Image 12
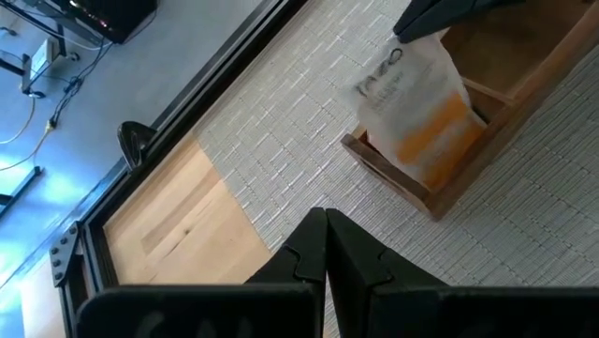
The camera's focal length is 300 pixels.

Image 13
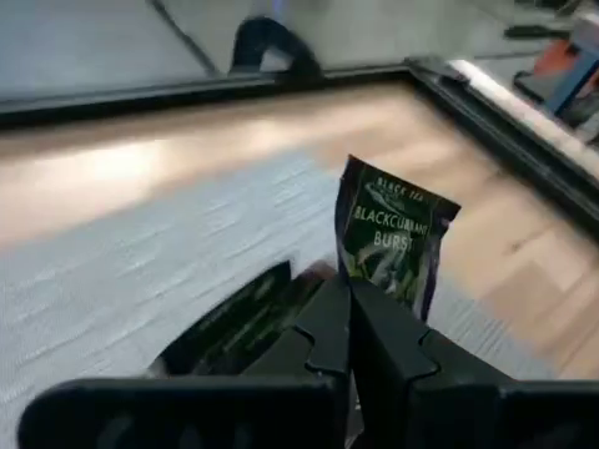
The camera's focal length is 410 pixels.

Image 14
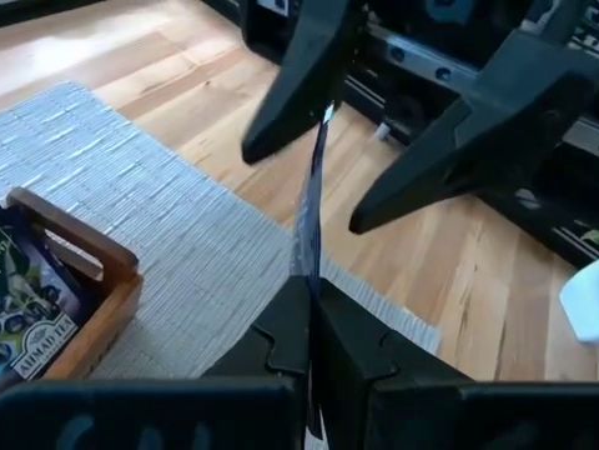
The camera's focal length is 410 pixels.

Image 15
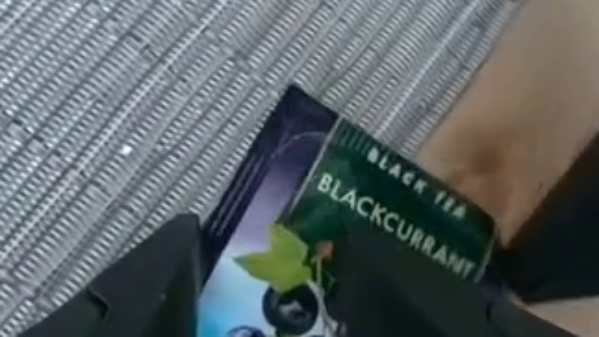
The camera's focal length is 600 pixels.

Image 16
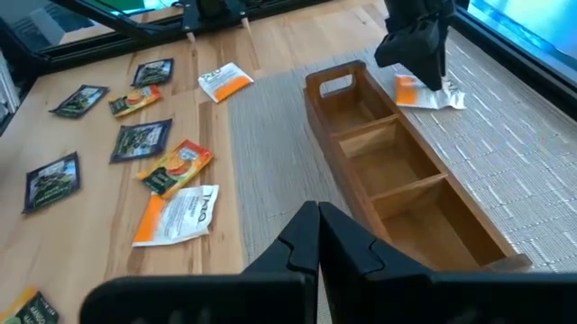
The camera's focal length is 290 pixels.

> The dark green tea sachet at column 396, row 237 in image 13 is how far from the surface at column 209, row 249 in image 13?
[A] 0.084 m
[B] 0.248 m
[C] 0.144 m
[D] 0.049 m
[C] 0.144 m
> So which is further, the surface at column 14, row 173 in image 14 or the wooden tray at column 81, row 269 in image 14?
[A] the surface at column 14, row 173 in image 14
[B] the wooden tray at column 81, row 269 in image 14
[A] the surface at column 14, row 173 in image 14
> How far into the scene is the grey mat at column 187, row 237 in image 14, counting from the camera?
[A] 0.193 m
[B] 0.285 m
[B] 0.285 m
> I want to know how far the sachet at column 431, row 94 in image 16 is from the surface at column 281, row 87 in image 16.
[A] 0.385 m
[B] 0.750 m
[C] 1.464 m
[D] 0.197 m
[D] 0.197 m
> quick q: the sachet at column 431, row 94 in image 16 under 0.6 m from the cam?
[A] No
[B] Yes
[B] Yes
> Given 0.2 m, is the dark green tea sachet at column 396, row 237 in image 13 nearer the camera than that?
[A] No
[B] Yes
[B] Yes
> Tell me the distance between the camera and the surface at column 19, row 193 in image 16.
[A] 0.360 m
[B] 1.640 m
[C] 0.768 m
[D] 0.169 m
[A] 0.360 m
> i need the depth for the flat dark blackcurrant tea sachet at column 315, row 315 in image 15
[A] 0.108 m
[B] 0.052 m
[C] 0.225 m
[A] 0.108 m
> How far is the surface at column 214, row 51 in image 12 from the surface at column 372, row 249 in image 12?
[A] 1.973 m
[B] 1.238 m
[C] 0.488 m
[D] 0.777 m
[A] 1.973 m
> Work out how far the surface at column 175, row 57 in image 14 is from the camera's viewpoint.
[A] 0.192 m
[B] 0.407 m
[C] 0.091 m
[B] 0.407 m
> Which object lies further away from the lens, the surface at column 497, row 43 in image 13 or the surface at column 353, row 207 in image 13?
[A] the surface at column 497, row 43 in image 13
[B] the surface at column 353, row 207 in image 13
[A] the surface at column 497, row 43 in image 13
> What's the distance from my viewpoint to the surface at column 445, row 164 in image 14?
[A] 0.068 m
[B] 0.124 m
[B] 0.124 m
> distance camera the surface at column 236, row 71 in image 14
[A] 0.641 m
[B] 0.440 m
[B] 0.440 m
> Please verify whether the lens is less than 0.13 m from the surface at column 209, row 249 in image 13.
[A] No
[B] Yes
[A] No
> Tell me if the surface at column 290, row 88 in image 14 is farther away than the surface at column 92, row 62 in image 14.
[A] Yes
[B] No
[B] No
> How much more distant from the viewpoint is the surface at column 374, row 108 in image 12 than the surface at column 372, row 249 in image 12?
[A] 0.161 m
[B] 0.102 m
[B] 0.102 m
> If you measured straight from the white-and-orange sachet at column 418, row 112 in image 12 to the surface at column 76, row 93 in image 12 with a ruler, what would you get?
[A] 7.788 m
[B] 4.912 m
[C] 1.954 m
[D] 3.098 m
[D] 3.098 m
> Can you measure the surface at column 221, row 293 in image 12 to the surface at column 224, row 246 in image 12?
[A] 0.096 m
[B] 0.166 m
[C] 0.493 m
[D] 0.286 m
[D] 0.286 m
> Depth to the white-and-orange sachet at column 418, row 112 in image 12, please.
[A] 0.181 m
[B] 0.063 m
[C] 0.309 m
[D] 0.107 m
[A] 0.181 m
